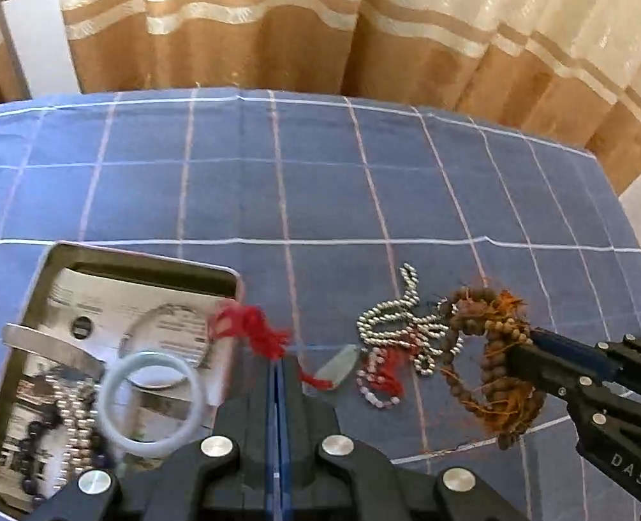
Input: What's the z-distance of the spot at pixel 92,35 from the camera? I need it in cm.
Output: 54.9
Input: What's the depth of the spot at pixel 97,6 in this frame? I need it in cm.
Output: 51.4
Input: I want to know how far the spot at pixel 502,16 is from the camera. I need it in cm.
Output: 62.9
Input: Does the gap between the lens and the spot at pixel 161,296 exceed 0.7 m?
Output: No.
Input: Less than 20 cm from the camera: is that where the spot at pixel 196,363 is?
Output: No.
